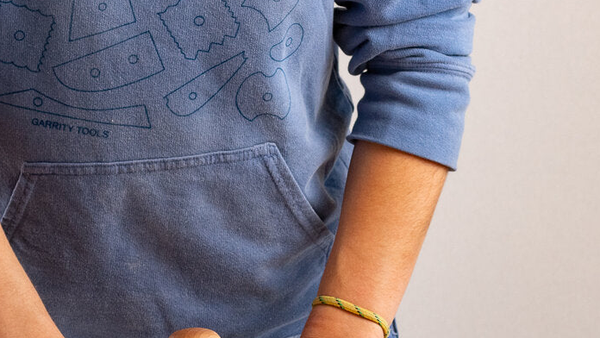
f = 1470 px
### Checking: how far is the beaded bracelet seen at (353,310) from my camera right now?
It's roughly 128 cm from the lens.

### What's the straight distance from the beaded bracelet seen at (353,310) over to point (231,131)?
About 19 cm, straight-line.

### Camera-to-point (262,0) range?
I'd estimate 127 cm.

